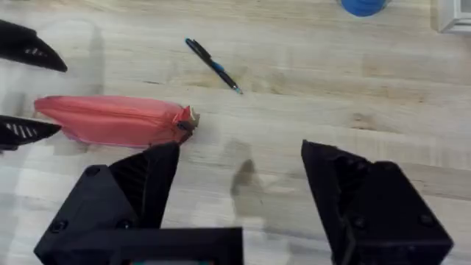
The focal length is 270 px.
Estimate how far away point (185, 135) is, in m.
0.445
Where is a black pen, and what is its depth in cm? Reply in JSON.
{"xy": [199, 50], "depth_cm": 48.4}
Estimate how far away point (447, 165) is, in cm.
41.2
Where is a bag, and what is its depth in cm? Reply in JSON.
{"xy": [105, 120], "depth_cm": 39.4}
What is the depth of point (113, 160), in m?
0.466
